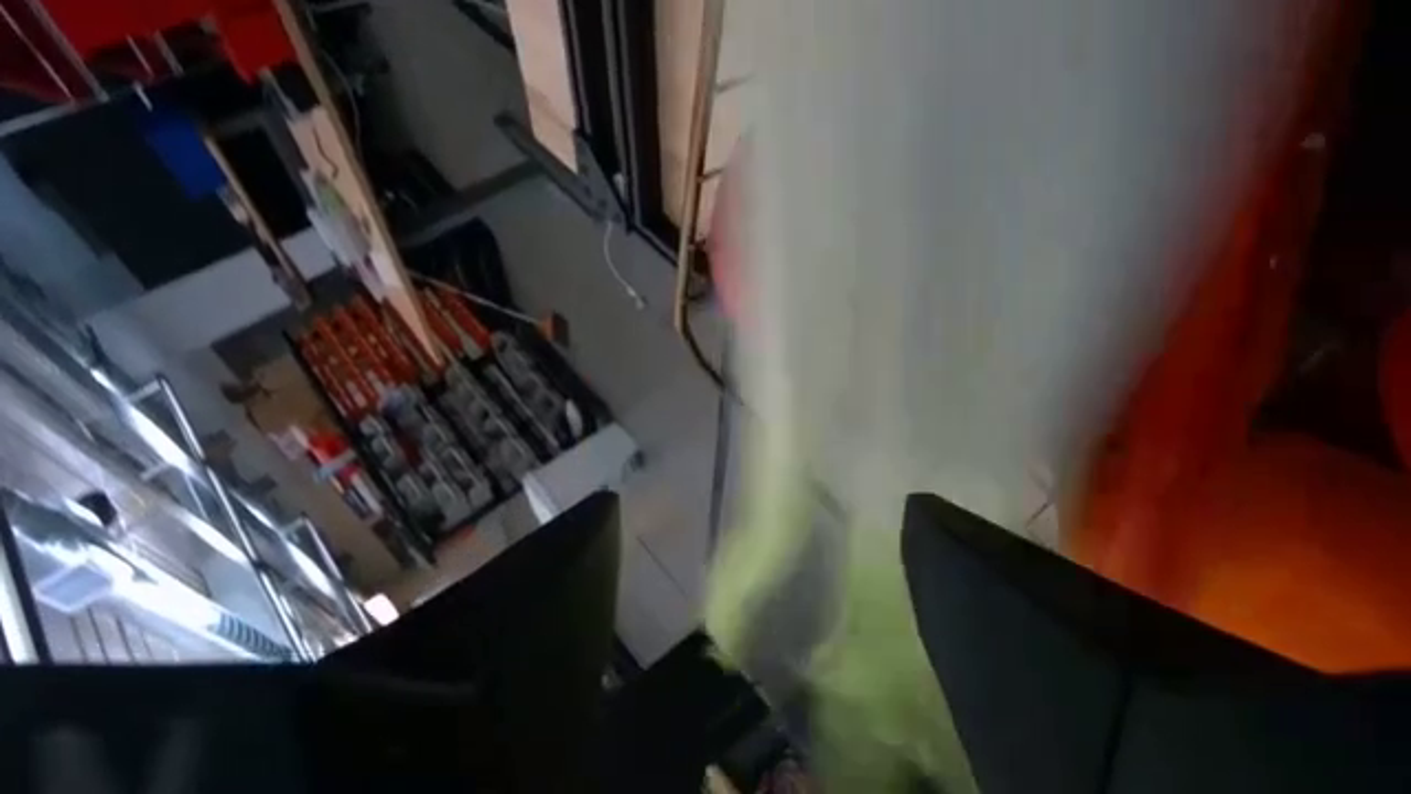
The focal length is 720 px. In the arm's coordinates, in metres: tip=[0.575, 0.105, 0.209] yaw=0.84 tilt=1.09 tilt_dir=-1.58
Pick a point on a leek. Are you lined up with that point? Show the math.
Leek: at (927, 331)
Spot straight below the gripper: (1109, 304)
Offset right in the image: about -0.024 m
Offset up in the image: about -0.017 m
Image right, in the arm's axes = (cos(yaw), sin(yaw)) = (cos(0.84), sin(0.84)) = (0.667, 0.745)
Image up, in the arm's axes = (-sin(yaw), cos(yaw)) = (-0.745, 0.667)
Move = offset right * image right + offset up * image up = -0.024 * (0.667, 0.745) + (-0.017) * (-0.745, 0.667) = (-0.003, -0.029) m
Target = tip + move = (0.575, 0.105) + (-0.003, -0.029) = (0.572, 0.076) m
Distance to move = sqrt((-0.003)^2 + (-0.029)^2) = 0.029 m
Lined up (within 0.02 m)? 0.029 >= 0.02, so no
